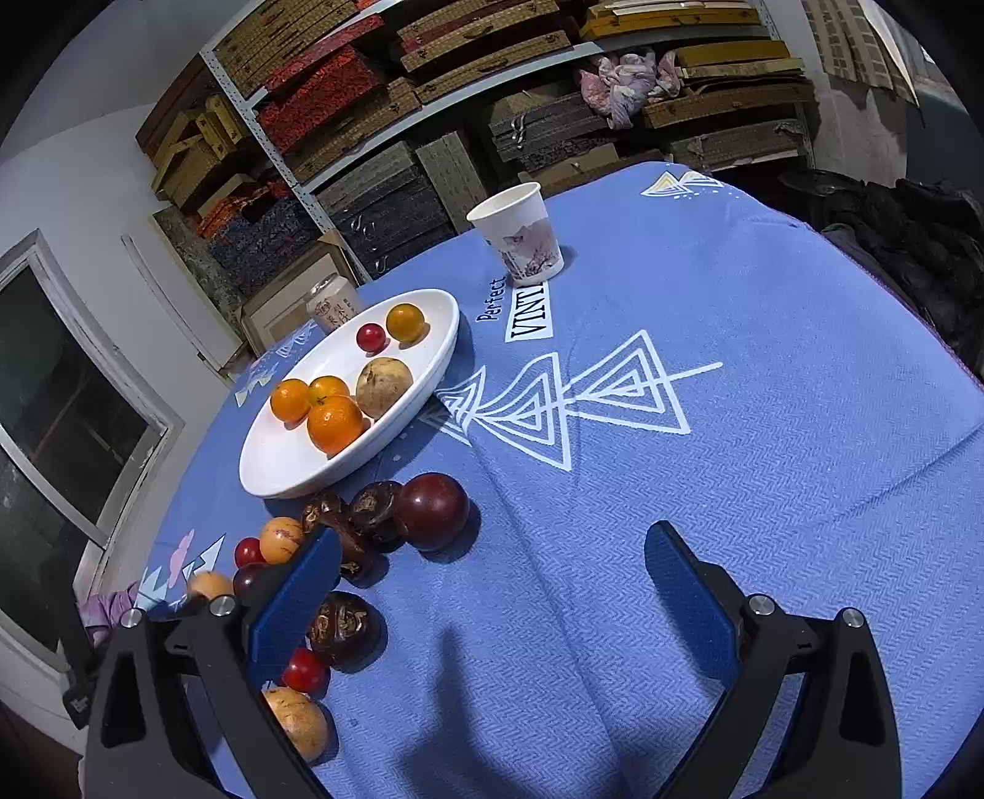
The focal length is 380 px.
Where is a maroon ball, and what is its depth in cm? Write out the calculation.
Position in the image: (432, 511)
Edge pixels: (401, 489), (460, 532)
Size in pixels = √((460 - 401)² + (532 - 489)²) = 73 px
True size ≈ 3.6 cm
Distance from the camera = focal length × true size / size in pixels = 380 × 3.6 / 73 = 18.7 cm
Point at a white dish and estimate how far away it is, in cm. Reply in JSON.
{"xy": [277, 461], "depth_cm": 32.4}
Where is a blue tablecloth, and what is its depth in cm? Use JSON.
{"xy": [769, 431], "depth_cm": 14.2}
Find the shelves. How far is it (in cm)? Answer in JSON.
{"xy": [459, 95], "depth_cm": 88.1}
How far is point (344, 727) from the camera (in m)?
0.135
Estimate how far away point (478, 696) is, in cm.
12.7
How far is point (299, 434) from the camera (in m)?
0.346
